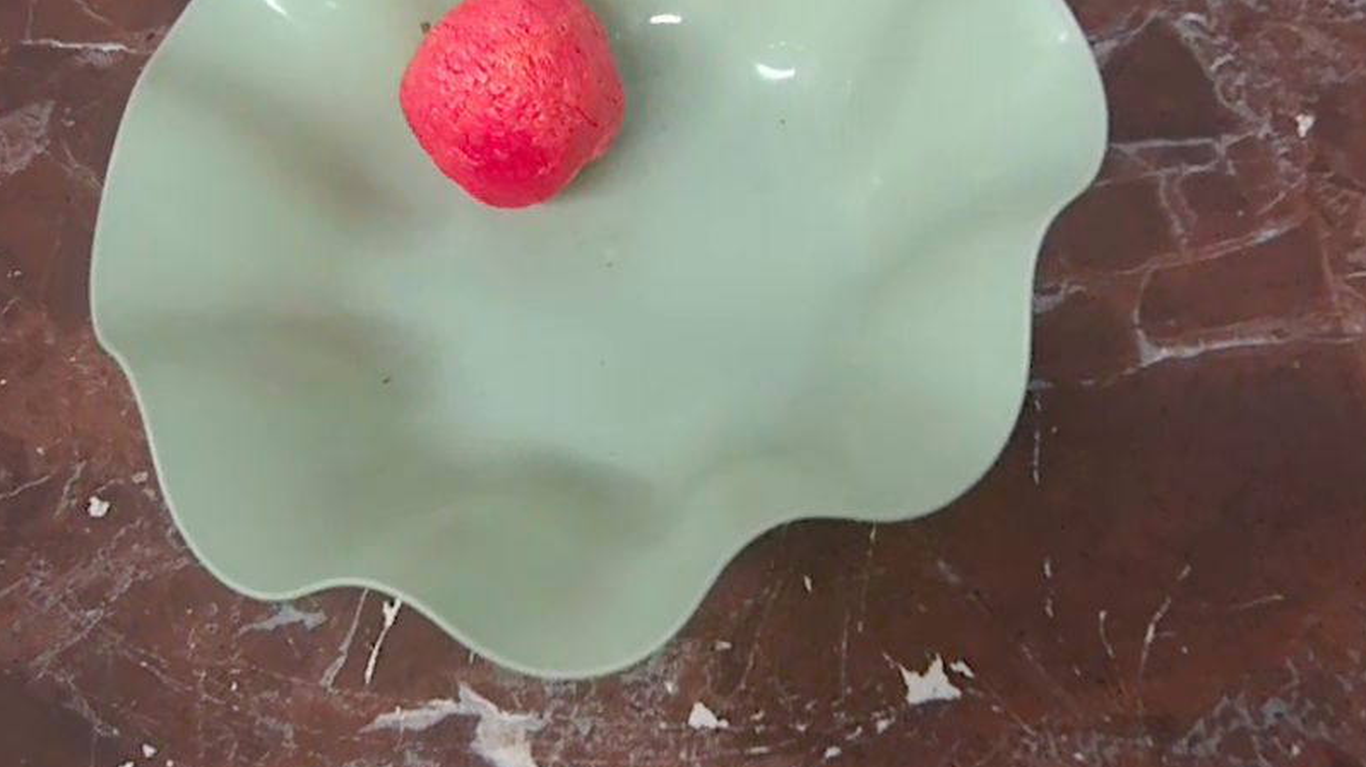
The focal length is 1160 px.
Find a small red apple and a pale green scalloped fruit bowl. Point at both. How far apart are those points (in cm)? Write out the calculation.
Small red apple: pixel (512, 86), depth ≈ 28.7 cm
Pale green scalloped fruit bowl: pixel (572, 531), depth ≈ 25.2 cm
Gap in the image plane ≈ 9.7 cm
Depth gap = 28.7 - 25.2 = 3.5 cm
Straight-line distance = √(gap in the image plane² + depth gap²) = √(9.7² + 3.5²) = 10.3 cm
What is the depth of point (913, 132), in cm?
28.3
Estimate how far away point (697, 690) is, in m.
0.261
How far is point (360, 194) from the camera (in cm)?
32.1
